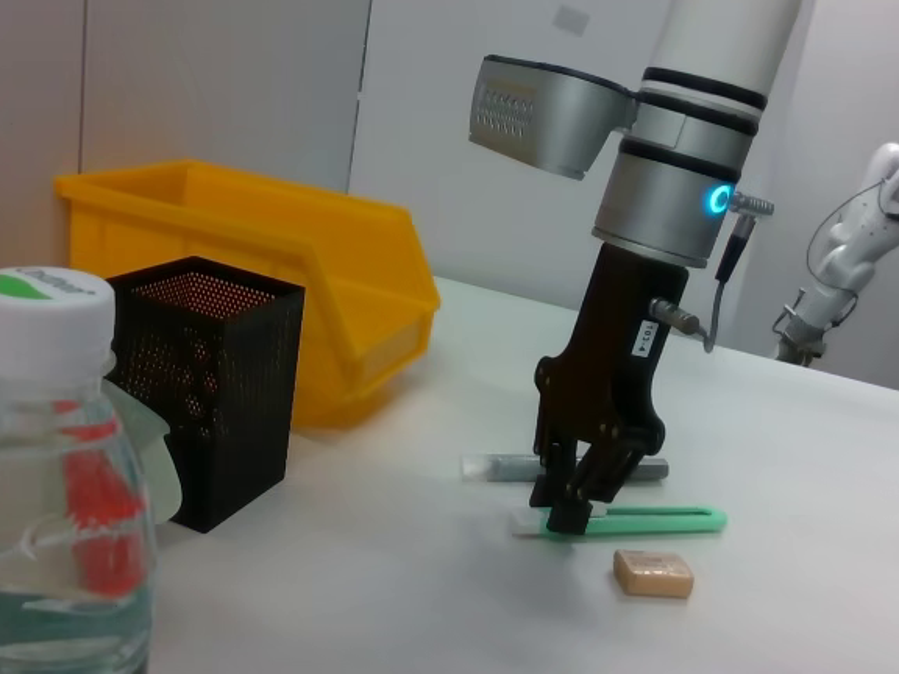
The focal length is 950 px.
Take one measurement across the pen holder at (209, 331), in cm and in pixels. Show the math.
True span ≈ 14.0 cm
Opposite edges: (206, 261), (206, 531)
Span in pixels = 531 - 261 = 270 px
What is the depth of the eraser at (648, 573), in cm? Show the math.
True span ≈ 3.7 cm
Opposite edges: (614, 571), (694, 576)
Span in pixels = √((694 - 614)² + (576 - 571)²) = 80 px
Distance = focal length · true span / span in pixels = 950 · 3.7 / 80 = 43.9 cm
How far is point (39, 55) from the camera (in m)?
0.555
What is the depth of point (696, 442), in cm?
64.7
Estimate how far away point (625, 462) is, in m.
0.431
